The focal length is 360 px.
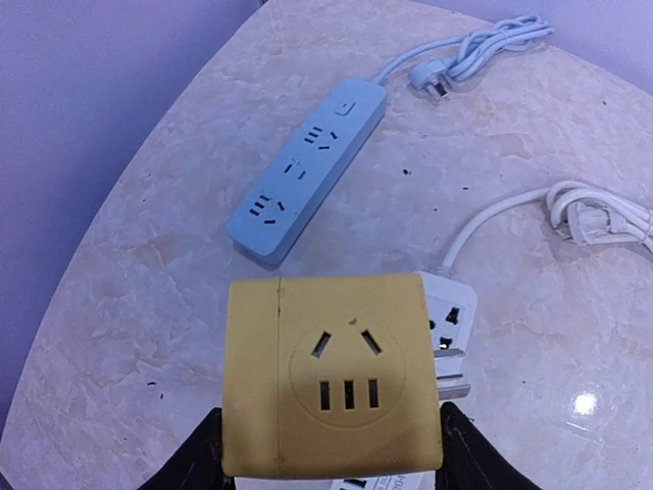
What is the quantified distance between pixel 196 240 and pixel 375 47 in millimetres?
266

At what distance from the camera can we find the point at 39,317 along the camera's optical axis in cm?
29.2

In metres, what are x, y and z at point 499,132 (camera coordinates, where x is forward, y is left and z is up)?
(0.288, -0.154, 0.102)

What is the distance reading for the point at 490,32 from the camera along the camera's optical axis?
0.292m

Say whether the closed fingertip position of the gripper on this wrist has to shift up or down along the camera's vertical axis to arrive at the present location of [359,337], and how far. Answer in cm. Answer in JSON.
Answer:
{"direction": "up", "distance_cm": 2.6}

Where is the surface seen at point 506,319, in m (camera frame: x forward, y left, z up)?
(0.231, -0.127, -0.052)

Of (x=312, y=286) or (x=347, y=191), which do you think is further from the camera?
(x=347, y=191)

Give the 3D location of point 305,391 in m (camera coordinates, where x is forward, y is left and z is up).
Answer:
(0.088, 0.006, -0.037)

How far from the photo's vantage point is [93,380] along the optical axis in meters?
0.242

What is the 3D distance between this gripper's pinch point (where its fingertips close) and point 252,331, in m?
0.035

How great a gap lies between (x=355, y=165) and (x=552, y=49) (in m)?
0.301

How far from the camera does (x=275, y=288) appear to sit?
10.2 cm

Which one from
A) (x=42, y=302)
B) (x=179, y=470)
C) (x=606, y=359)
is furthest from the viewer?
(x=42, y=302)

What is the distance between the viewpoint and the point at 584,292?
229 mm

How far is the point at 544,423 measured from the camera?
20.0 cm

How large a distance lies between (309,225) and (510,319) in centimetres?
16.4

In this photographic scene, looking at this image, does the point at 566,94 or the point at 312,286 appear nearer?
the point at 312,286

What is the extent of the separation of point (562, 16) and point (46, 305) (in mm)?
669

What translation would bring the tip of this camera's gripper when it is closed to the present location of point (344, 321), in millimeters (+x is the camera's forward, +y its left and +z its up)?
(3, -3, 30)

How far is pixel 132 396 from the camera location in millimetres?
235

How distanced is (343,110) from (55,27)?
10.71 inches

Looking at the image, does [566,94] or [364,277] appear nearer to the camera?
[364,277]

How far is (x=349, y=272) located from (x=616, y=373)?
0.228m

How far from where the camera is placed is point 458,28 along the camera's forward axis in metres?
0.347

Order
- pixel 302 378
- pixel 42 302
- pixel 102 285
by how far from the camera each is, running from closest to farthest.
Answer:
1. pixel 302 378
2. pixel 102 285
3. pixel 42 302

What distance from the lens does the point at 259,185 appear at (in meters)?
0.257

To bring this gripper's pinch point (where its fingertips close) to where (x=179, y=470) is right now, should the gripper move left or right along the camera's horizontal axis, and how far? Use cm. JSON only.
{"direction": "left", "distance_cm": 3.3}
